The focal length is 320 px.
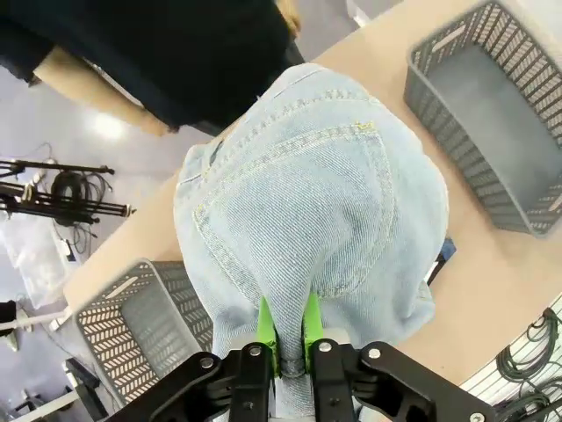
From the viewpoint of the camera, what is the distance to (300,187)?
125 millimetres

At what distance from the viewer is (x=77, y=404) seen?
158.8 centimetres

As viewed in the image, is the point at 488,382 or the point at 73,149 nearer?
the point at 488,382

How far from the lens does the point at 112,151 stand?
1617mm

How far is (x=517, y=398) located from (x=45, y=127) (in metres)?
2.817

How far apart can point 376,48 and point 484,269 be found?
1.331 ft

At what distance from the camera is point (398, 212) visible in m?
0.142

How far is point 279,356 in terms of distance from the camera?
12.1 cm

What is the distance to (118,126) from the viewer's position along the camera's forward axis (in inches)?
63.74

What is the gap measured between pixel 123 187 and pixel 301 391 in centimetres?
171.0

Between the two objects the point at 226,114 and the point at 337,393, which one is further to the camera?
the point at 226,114

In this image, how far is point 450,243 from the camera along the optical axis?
41.4 centimetres

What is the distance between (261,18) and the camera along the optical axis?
1.619ft

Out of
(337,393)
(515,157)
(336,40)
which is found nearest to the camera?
(337,393)

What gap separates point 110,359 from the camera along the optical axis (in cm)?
46.4

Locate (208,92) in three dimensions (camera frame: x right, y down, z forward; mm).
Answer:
(-136, -230, 567)

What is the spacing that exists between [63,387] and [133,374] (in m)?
1.997

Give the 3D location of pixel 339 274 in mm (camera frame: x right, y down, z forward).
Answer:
(27, 28, 141)

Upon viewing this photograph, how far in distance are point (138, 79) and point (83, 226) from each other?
1551mm

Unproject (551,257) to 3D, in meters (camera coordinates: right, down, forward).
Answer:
(0.463, 0.075, 0.395)

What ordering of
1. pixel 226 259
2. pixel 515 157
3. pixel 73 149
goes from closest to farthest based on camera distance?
pixel 226 259 → pixel 515 157 → pixel 73 149

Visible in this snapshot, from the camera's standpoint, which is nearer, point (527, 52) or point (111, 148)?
point (527, 52)

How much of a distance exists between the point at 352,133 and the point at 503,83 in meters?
0.496
